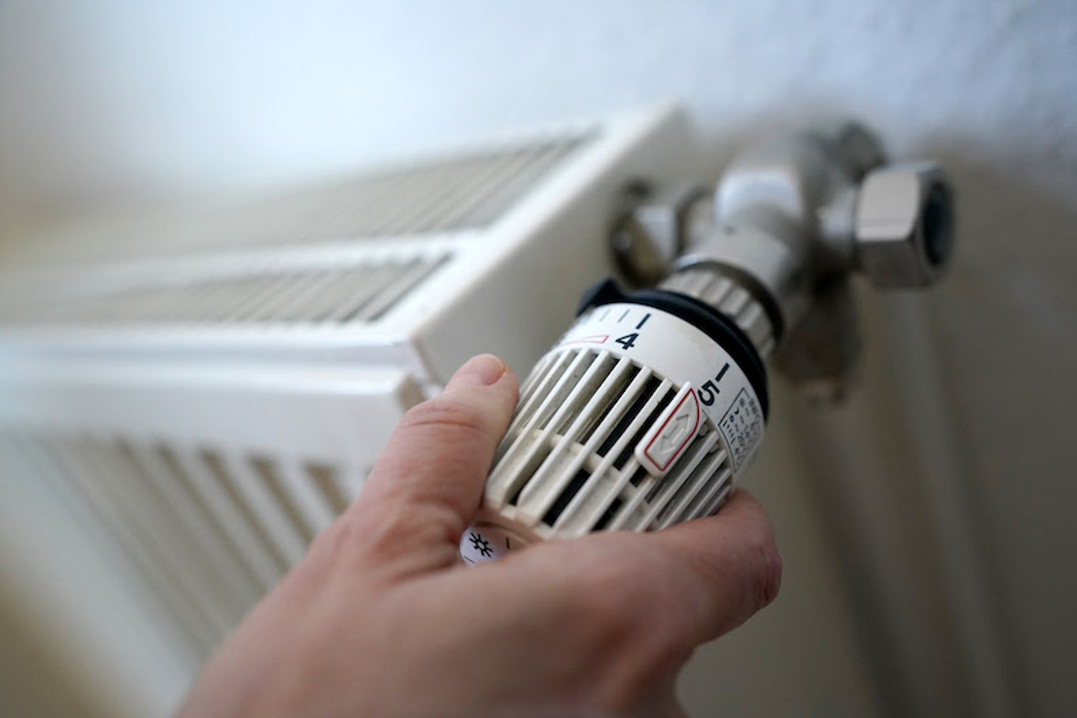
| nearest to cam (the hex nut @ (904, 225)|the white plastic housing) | white plastic housing |
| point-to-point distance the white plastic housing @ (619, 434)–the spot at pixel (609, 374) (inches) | 0.6 |
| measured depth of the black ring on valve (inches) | 10.0 |
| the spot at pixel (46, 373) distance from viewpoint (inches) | 16.1 |
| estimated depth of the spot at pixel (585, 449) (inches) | 9.3 |
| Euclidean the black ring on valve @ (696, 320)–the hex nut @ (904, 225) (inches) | 3.1 |
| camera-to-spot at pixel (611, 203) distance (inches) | 13.4 |
